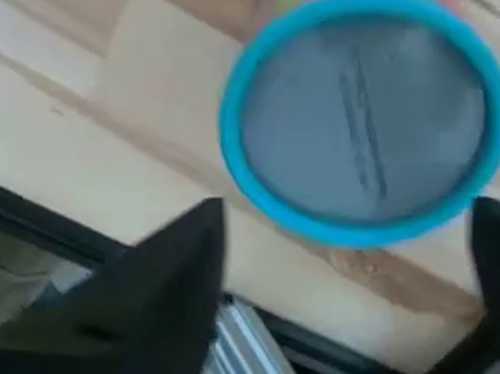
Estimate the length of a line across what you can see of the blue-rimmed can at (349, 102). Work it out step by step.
Real size ≈ 6.4 cm
Opposite edges: (232, 177), (470, 26)
Apparent size = √((470 − 232)² + (177 − 26)²) = 282 px
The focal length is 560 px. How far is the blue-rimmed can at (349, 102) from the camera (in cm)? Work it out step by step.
Distance from the camera = focal length × real size / apparent size = 560 × 6.4 / 282 = 12.7 cm
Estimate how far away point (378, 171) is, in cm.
14.0
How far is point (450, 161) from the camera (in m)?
0.139
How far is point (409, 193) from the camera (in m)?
0.143
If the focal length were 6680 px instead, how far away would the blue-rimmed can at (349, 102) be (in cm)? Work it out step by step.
Distance from the camera = focal length × real size / apparent size = 6680 × 6.4 / 282 = 151.6 cm
